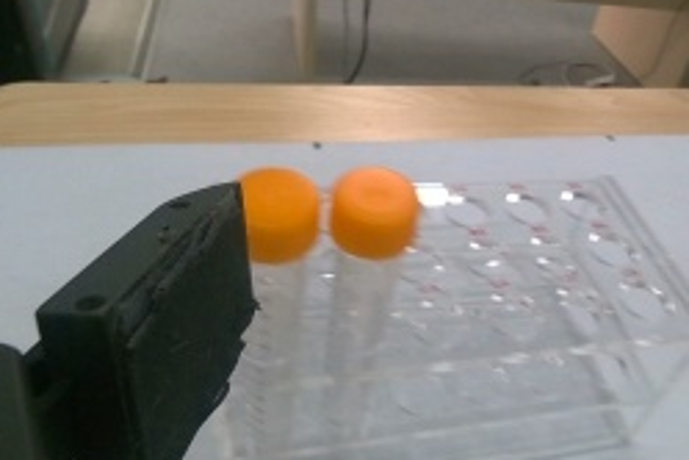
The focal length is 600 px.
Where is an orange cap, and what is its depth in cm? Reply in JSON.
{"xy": [374, 198], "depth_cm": 13.6}
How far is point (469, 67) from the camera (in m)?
1.963
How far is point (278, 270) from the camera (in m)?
0.134
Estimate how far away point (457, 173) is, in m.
0.355
